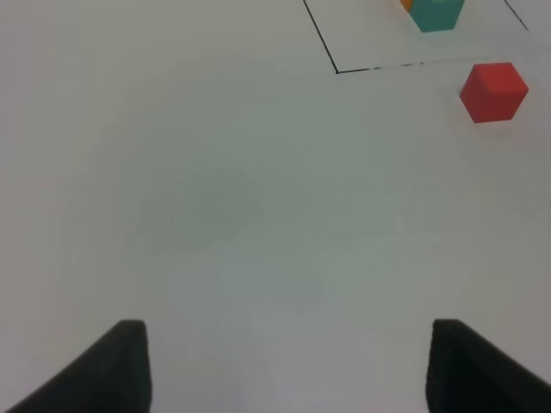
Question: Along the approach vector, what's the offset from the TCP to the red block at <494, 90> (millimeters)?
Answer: 369

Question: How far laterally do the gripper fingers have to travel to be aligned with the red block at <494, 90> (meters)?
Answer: 0.189 right

